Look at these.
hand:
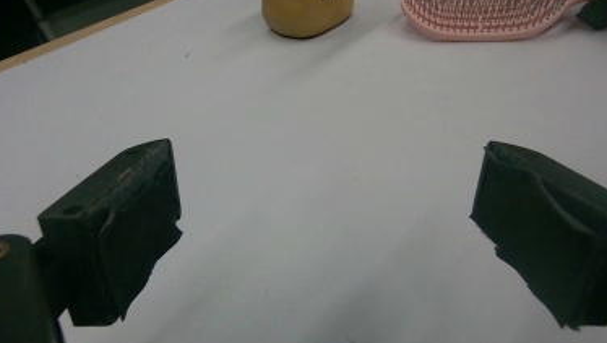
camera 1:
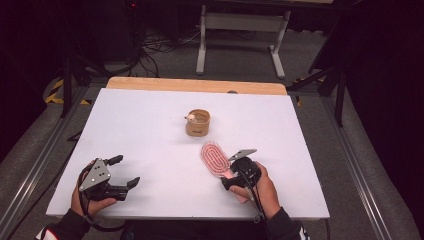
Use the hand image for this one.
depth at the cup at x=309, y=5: 0.280 meters
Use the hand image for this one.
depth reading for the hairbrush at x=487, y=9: 0.264 meters
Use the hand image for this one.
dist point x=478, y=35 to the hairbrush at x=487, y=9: 0.022 meters
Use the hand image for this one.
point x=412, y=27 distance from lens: 0.297 meters
